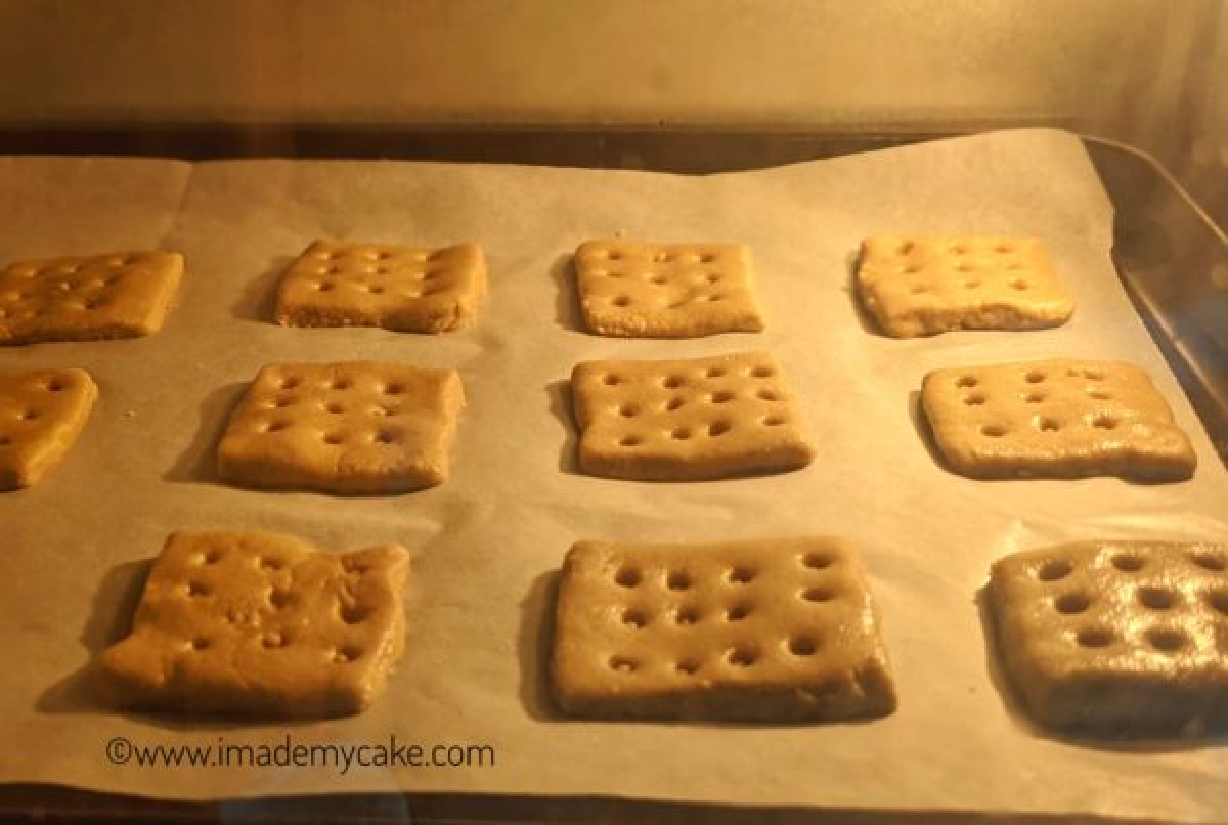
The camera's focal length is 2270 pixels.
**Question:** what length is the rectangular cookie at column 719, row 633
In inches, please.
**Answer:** Approx. 2.4 inches

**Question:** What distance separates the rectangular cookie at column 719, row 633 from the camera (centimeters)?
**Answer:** Approx. 42.2 centimeters

